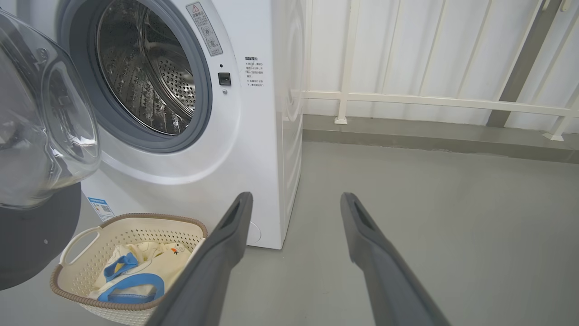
So how far away from us is the spot at pixel (370, 157) in this picture? Round it. roughly 107 cm
Determine whether the spot at pixel (363, 30) or the spot at pixel (114, 267) is closer to the camera. the spot at pixel (114, 267)
What's the distance from my viewpoint to the spot at pixel (449, 306)? Round it. roughly 48 cm
